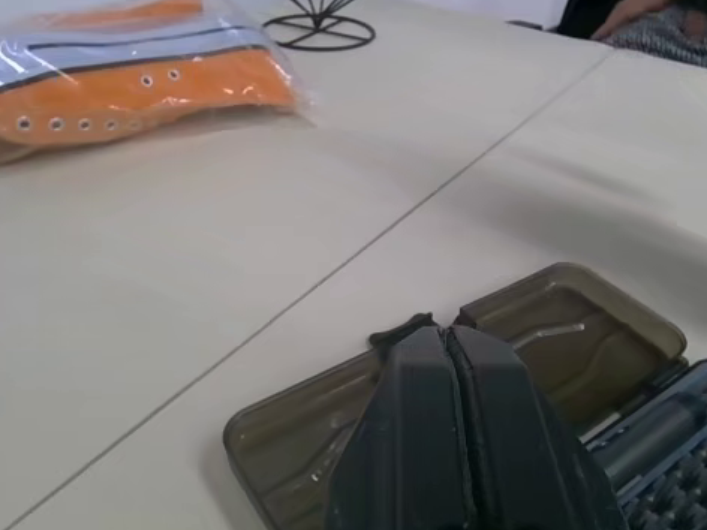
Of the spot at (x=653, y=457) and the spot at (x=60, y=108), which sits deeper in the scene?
The spot at (x=60, y=108)
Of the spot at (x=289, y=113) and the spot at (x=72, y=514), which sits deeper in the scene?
The spot at (x=289, y=113)
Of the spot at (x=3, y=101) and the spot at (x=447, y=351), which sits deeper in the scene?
The spot at (x=3, y=101)
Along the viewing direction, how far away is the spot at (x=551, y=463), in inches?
2.4 in
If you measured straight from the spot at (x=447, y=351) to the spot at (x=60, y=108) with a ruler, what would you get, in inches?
14.3 in
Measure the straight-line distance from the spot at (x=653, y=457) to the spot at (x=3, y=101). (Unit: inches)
14.9 in
